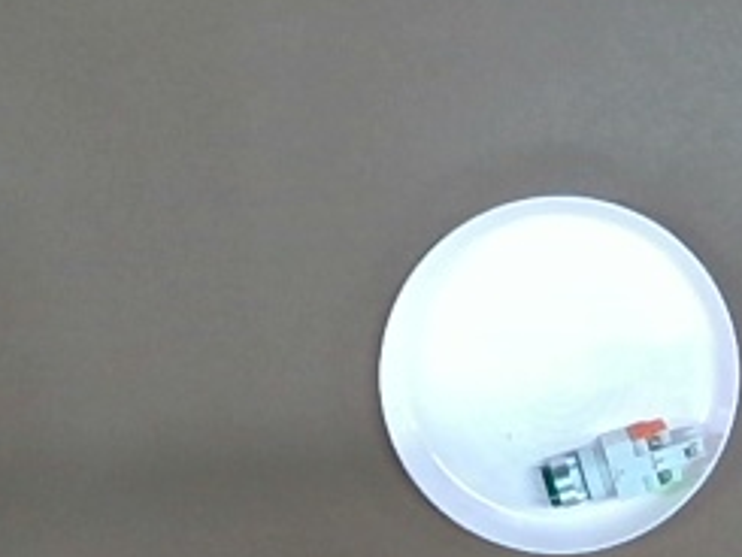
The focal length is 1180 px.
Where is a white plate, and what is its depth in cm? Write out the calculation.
Location: (555, 322)
Edge pixels: (380, 375), (737, 375)
Apparent size = 737 - 380 = 357 px
True size: about 18.4 cm
Distance = focal length * true size / apparent size = 1180 * 18.4 / 357 = 60.8 cm
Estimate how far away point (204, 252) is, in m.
0.61
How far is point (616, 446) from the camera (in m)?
0.59
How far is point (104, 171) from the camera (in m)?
0.61
